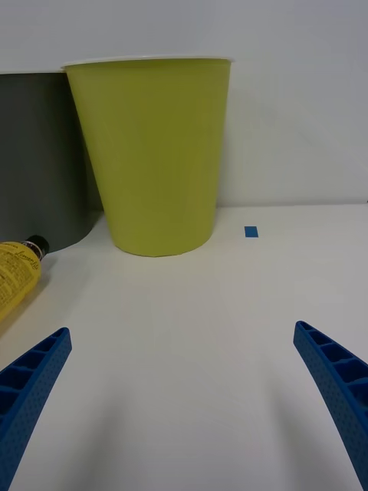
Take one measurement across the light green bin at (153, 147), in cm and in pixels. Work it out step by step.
True size ~ 22.7 cm
Edges: (147, 58), (151, 255)
Apparent size = sqrt((151 - 147)**2 + (255 - 58)**2) = 197 px
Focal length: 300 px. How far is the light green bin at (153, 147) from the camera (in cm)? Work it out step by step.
Distance = focal length * true size / apparent size = 300 * 22.7 / 197 = 34.6 cm
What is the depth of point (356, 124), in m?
0.468
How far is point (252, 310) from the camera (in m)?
0.304
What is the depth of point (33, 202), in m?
0.391
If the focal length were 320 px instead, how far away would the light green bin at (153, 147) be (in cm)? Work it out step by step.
Distance = focal length * true size / apparent size = 320 * 22.7 / 197 = 36.9 cm
